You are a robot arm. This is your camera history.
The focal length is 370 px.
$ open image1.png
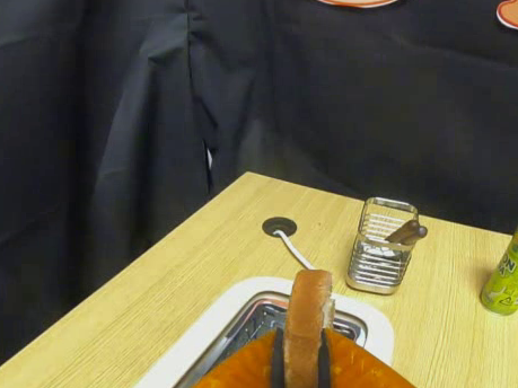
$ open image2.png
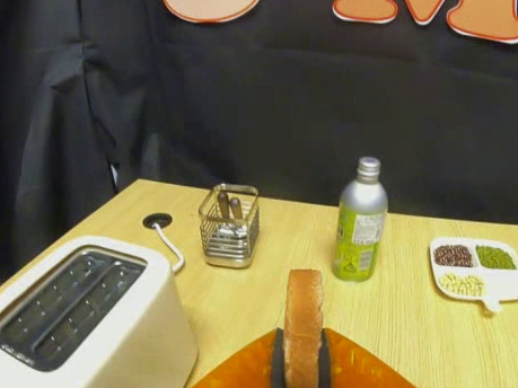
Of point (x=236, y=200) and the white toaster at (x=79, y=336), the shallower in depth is the white toaster at (x=79, y=336).
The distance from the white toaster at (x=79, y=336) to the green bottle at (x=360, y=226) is 358 mm.
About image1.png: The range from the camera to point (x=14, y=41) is 480 mm.
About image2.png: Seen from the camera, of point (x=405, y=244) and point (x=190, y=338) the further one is point (x=405, y=244).
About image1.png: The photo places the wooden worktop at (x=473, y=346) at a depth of 356 mm.
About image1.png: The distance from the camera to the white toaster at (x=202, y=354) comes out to 199 mm.
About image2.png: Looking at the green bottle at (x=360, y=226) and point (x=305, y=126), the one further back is point (x=305, y=126).
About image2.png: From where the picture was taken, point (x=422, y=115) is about 647 mm away.
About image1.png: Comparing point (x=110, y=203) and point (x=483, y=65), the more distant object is point (x=110, y=203).
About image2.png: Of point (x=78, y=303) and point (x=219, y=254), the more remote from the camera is point (x=219, y=254).
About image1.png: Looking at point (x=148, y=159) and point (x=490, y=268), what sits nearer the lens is point (x=490, y=268).
